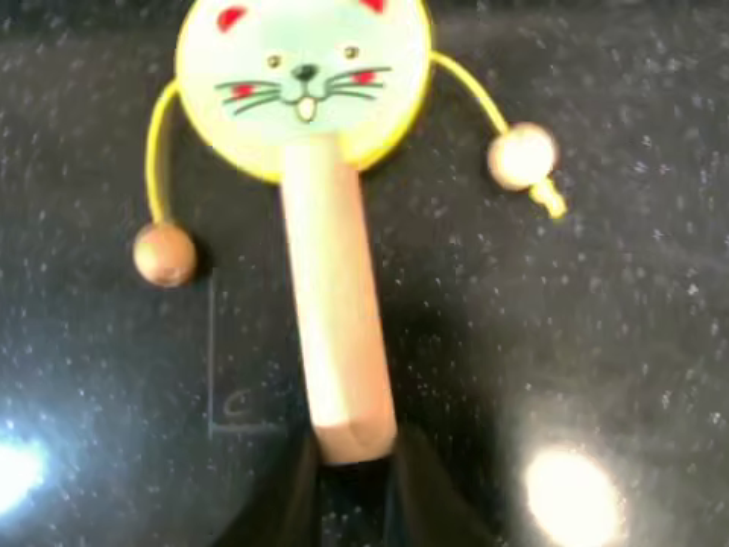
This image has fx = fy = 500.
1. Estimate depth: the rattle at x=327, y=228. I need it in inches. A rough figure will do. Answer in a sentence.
The camera is separated from the rattle at x=327, y=228 by 3 in.
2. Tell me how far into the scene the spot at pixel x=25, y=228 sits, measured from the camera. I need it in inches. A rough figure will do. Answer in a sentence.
From where the picture was taken, the spot at pixel x=25, y=228 is about 4 in away.
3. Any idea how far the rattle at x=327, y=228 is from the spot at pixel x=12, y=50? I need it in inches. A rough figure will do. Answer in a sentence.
distance from the rattle at x=327, y=228 to the spot at pixel x=12, y=50 is roughly 3 in
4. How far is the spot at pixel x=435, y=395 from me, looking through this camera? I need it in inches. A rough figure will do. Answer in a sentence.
The camera sees the spot at pixel x=435, y=395 at a depth of 4 in.
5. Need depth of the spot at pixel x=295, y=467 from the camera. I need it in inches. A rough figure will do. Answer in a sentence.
Looking through the camera, the spot at pixel x=295, y=467 is about 3 in away.
